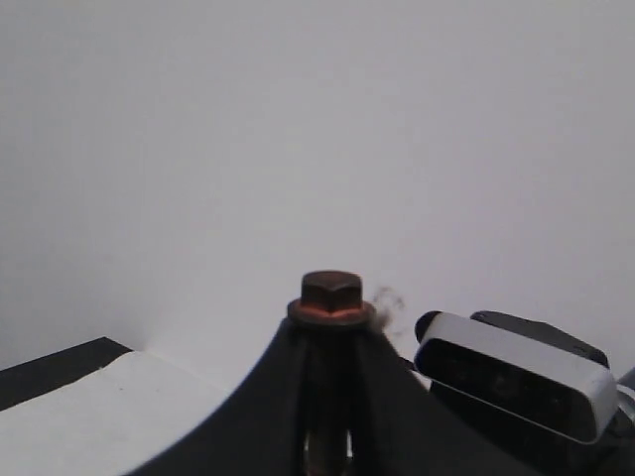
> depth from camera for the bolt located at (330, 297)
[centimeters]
Roughly 10.5 cm from the viewpoint.
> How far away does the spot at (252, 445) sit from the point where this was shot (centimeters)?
Roughly 6.7 cm from the viewpoint.
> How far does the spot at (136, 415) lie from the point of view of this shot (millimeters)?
Its depth is about 676 mm.
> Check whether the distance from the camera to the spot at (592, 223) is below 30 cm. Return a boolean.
false
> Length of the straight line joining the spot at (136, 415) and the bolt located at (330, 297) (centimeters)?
I get 67.3 cm.
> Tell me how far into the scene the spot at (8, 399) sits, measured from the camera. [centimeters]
Its depth is about 61.9 cm.
